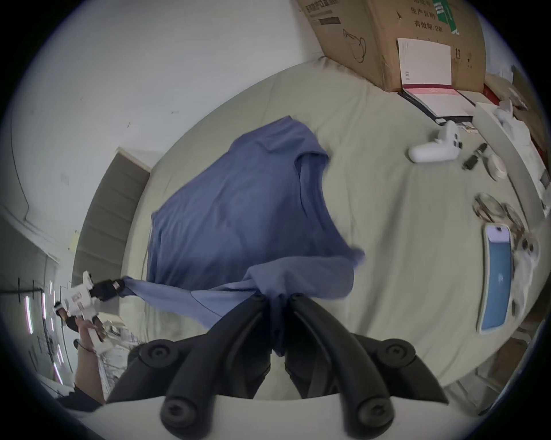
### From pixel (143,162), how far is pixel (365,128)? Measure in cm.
155.3 centimeters

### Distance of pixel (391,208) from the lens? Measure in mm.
194 millimeters

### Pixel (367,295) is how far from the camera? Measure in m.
0.172 meters

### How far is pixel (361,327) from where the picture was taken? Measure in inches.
6.2 inches

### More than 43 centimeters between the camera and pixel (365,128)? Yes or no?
no

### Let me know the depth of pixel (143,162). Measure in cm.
103.4 centimeters

